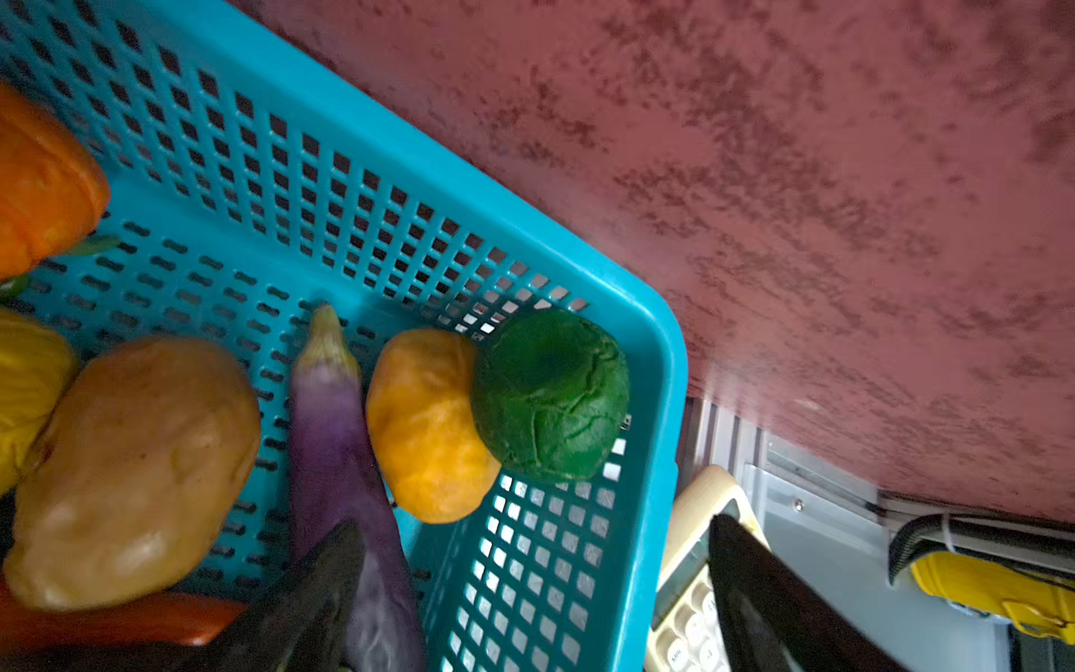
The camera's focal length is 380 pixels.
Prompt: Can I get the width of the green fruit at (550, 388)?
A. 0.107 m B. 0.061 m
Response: B

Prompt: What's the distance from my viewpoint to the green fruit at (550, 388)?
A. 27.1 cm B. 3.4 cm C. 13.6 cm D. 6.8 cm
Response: C

